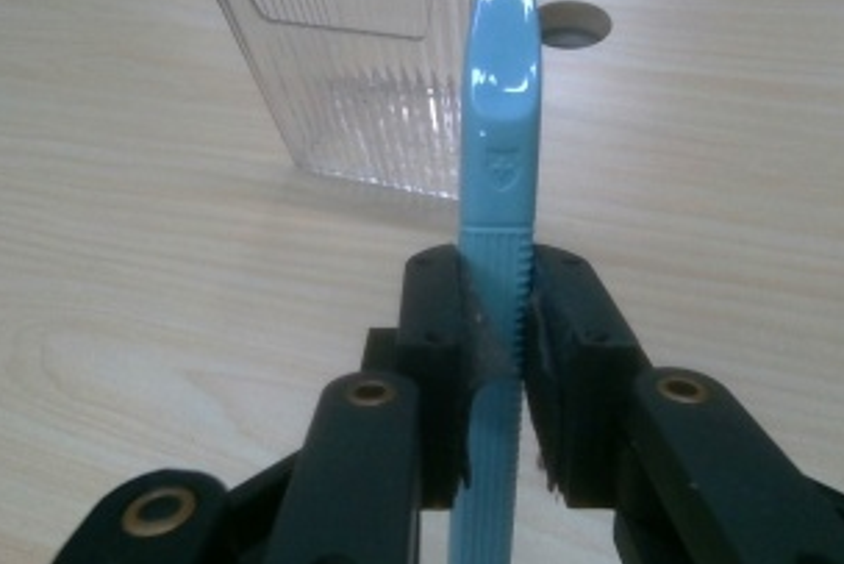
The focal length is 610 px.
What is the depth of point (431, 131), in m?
0.242
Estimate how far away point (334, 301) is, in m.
0.254
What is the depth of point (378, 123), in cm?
24.8
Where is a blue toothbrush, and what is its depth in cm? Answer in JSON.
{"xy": [501, 70], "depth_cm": 8.7}
